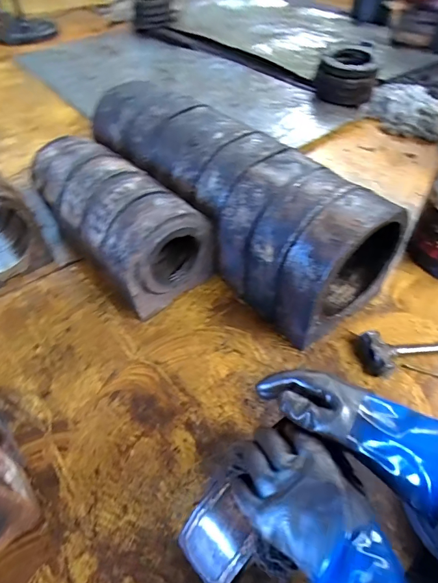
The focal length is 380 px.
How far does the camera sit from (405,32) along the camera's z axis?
6.717 ft

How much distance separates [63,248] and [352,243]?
0.857m

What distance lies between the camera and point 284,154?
0.840 metres

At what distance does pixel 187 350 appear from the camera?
0.877 m

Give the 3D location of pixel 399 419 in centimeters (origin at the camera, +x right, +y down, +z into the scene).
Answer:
(19.6, 13.9, 41.0)

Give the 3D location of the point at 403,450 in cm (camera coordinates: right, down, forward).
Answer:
(18.7, 16.2, 38.3)

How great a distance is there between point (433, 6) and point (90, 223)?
2180 millimetres

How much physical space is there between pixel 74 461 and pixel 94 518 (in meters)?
0.112

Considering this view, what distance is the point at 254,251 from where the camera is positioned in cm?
79.8

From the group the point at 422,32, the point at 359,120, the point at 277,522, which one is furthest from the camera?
the point at 422,32

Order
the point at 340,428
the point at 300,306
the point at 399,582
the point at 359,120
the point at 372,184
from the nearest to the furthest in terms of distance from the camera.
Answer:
the point at 399,582
the point at 340,428
the point at 300,306
the point at 372,184
the point at 359,120

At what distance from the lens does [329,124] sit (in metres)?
1.523

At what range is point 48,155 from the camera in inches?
40.52

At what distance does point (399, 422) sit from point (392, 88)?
1638 millimetres

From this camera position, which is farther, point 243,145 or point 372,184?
point 372,184

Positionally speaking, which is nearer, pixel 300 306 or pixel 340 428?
pixel 340 428

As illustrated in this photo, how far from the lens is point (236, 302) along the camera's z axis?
96.9 cm

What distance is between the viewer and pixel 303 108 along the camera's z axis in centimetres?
161.5

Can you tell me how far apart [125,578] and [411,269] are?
94.4cm

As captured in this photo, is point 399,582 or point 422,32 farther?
point 422,32

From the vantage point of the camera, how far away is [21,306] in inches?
38.28

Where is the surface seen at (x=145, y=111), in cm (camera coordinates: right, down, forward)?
(-20.0, -49.3, 103.3)

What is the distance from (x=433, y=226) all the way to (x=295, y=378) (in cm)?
69.6
